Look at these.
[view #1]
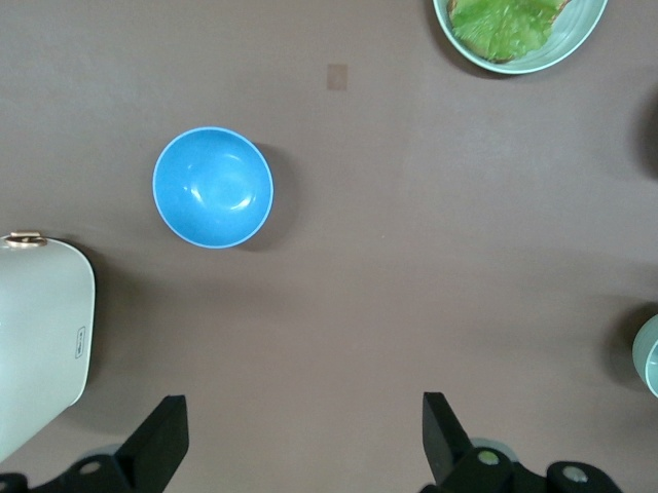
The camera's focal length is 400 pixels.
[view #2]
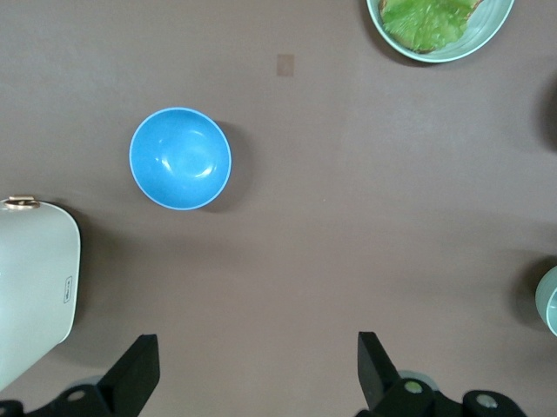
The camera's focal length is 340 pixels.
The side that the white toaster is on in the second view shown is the left.
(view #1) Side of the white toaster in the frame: left.
